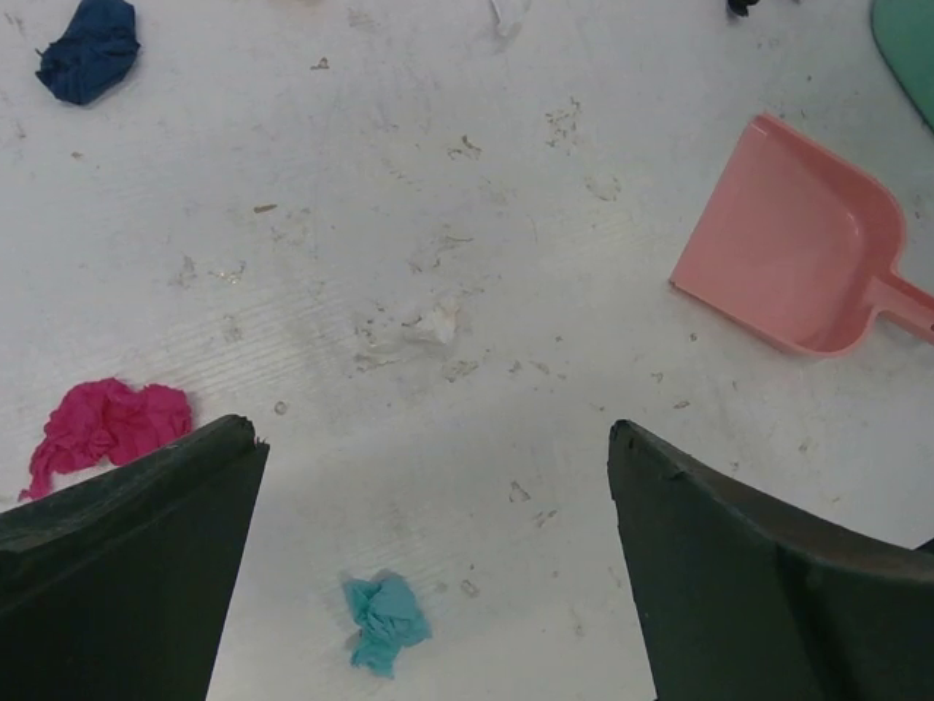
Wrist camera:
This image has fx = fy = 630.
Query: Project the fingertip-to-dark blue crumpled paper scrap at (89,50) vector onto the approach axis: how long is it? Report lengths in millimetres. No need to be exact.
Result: 238 millimeters
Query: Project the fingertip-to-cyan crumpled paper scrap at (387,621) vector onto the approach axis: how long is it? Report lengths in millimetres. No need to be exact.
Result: 18 millimeters
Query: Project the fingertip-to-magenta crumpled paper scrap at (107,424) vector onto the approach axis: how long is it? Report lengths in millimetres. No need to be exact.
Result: 87 millimeters
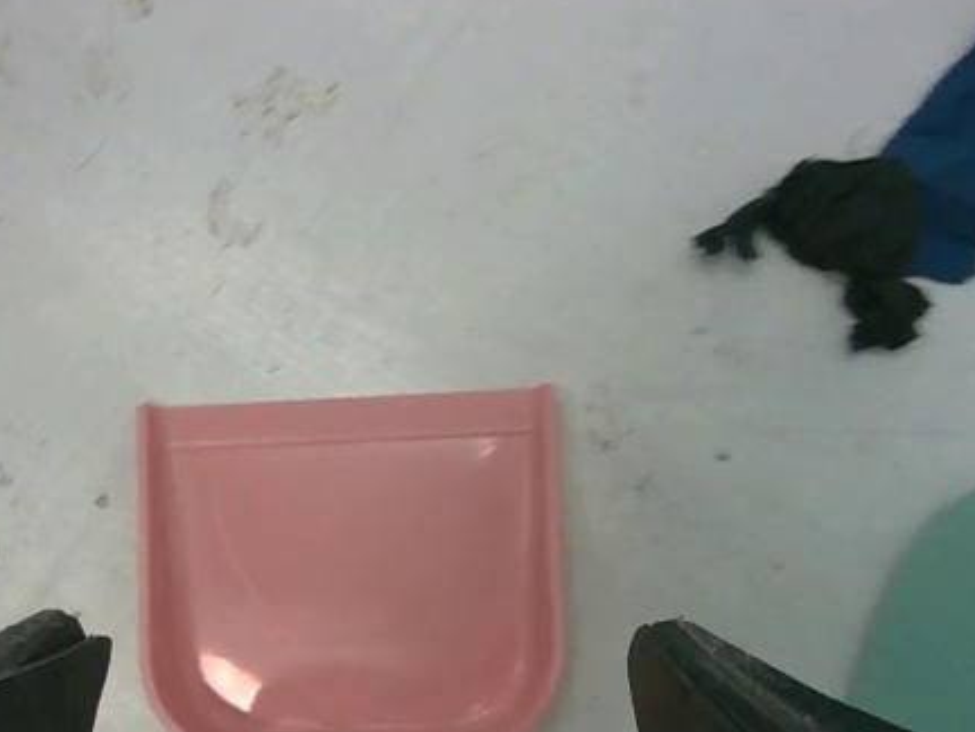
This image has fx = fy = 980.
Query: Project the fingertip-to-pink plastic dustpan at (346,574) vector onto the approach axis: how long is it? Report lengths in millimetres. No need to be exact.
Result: 124 millimeters
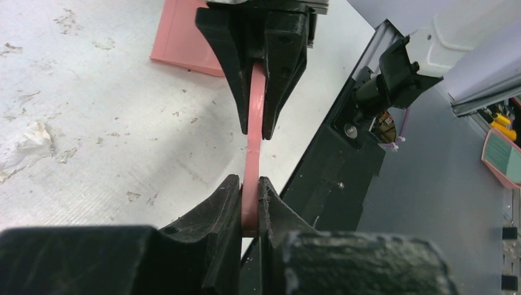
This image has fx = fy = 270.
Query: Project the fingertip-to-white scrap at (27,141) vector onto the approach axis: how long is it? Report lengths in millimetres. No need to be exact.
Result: 81 millimeters
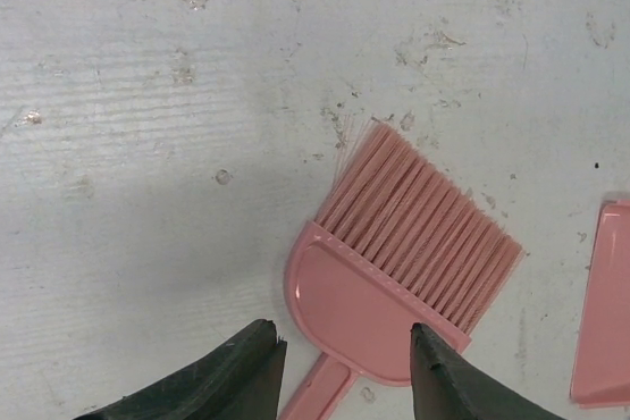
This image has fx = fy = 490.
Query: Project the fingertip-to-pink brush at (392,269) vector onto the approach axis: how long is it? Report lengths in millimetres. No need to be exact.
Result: 93 millimeters
